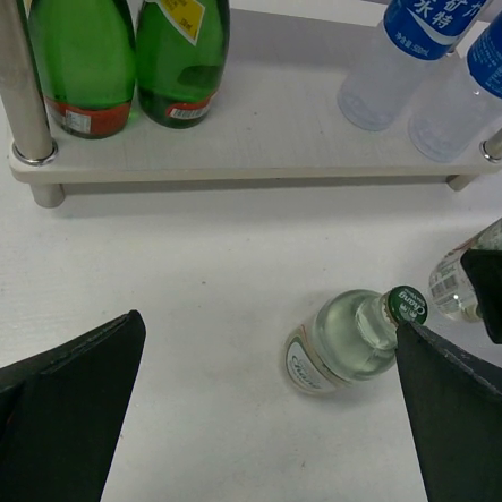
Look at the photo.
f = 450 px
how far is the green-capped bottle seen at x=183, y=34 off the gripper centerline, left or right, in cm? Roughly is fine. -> 7 cm left
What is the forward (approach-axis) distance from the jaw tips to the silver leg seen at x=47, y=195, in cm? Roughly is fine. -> 20 cm
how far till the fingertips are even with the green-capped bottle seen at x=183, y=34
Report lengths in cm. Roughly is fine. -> 23 cm
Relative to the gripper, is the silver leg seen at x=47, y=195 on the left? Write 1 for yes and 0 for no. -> 1
